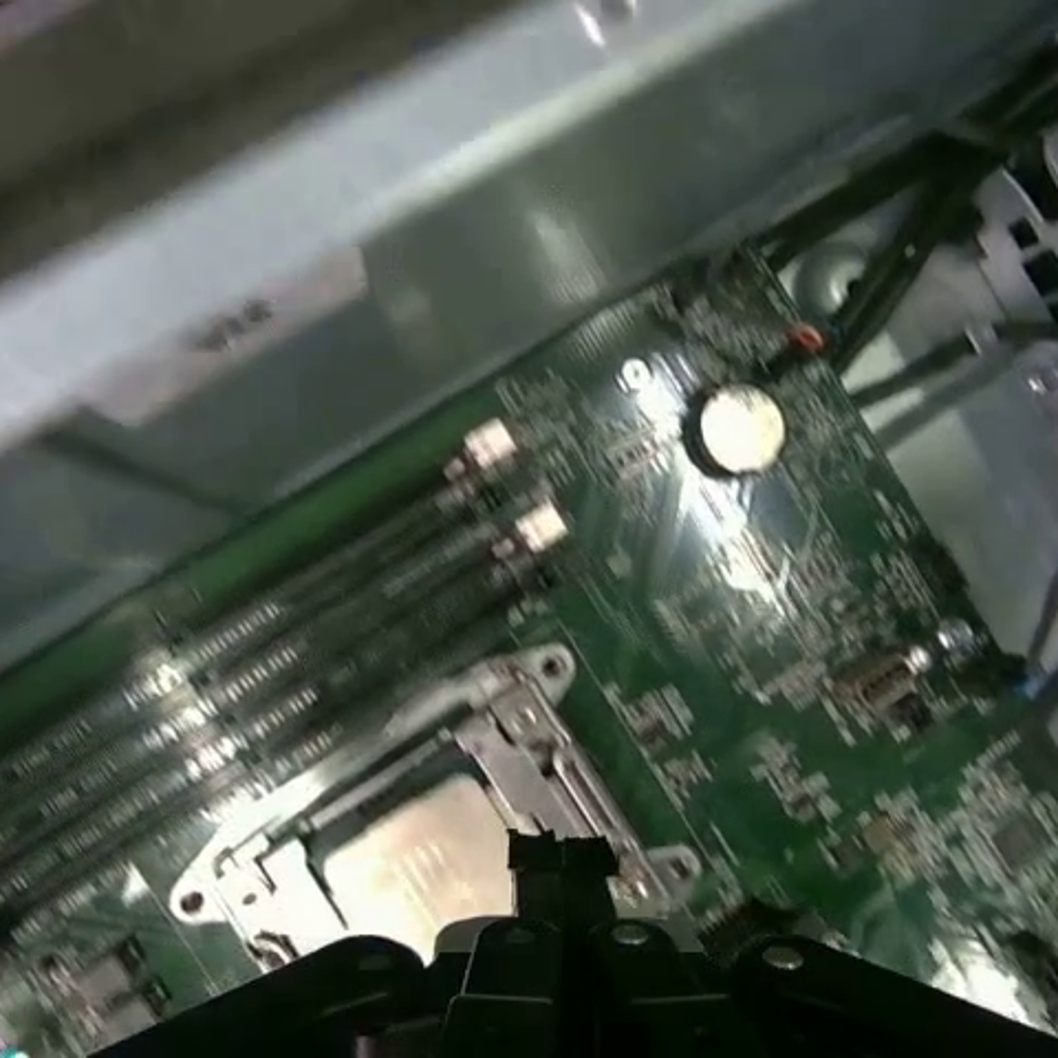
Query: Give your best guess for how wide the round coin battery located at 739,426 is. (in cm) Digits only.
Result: 2.3
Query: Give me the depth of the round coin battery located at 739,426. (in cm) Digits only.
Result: 20.4
